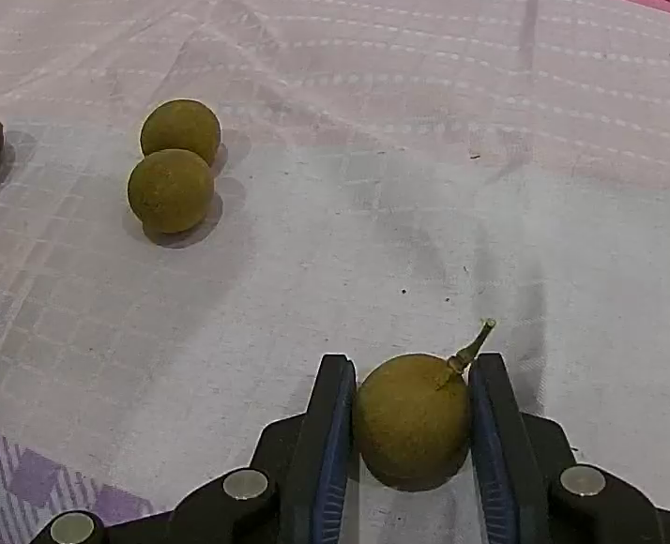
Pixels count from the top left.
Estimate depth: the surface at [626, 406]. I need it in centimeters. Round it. That's 12cm.
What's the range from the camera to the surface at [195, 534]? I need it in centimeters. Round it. It's roughly 7cm from the lens.
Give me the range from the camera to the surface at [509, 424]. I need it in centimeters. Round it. I'd estimate 9cm.
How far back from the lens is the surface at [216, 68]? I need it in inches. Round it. Roughly 8in from the viewpoint.
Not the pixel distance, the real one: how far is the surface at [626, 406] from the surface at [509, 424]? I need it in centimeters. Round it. About 4cm apart.
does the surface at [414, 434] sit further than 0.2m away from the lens no
